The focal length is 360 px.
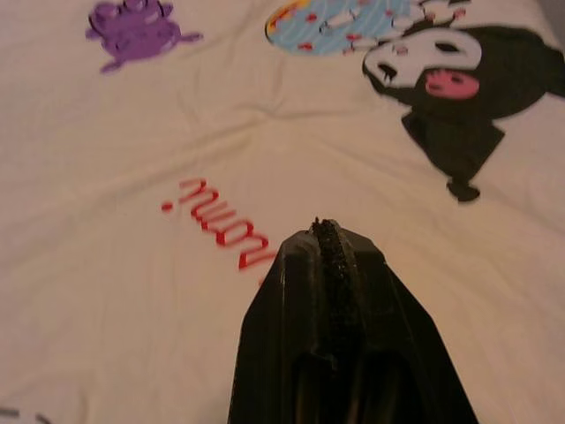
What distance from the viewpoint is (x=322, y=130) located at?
0.254 meters

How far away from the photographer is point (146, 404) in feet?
0.502

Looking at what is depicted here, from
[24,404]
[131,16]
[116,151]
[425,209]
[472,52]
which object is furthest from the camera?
[131,16]

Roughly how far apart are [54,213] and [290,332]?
209mm

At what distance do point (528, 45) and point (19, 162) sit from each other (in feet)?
1.273

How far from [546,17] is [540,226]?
0.744 ft

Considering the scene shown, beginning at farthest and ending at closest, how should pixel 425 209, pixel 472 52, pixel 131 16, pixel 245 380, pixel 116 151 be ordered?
pixel 131 16 → pixel 472 52 → pixel 116 151 → pixel 425 209 → pixel 245 380

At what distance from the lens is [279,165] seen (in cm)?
23.6

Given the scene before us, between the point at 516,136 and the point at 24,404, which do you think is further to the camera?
the point at 516,136

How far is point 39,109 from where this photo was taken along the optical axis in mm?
285

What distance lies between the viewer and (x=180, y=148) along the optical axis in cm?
25.1

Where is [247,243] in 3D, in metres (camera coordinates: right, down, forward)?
(-0.018, 0.018, 0.200)

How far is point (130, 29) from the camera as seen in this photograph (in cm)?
34.8

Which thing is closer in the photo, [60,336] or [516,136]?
[60,336]

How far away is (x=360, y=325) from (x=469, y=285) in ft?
0.452

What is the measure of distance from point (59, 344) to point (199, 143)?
0.145 m

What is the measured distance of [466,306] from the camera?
0.170 meters

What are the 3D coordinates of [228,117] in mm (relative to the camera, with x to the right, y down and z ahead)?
(-39, -68, 269)

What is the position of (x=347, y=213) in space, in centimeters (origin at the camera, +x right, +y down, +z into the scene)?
(3.8, 0.2, 20.8)

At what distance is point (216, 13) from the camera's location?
0.363 metres

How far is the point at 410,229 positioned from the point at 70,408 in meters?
0.181

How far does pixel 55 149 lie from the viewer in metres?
0.256

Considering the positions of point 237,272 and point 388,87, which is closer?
point 237,272
